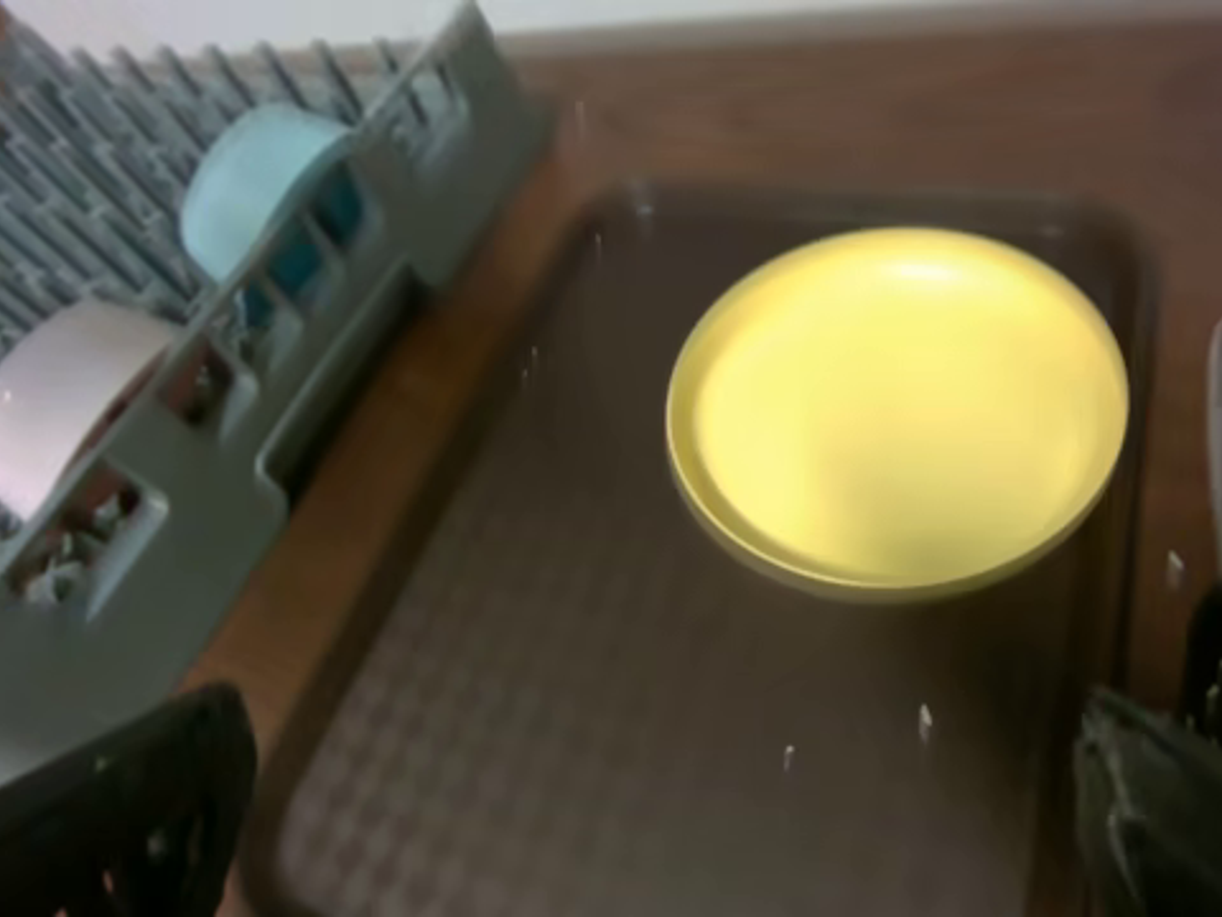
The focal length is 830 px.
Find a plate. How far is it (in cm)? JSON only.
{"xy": [897, 385], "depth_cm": 36.4}
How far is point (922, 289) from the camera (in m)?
0.382
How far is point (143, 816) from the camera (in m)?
0.077
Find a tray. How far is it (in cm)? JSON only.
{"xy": [625, 734], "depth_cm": 31.3}
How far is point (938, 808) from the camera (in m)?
0.270
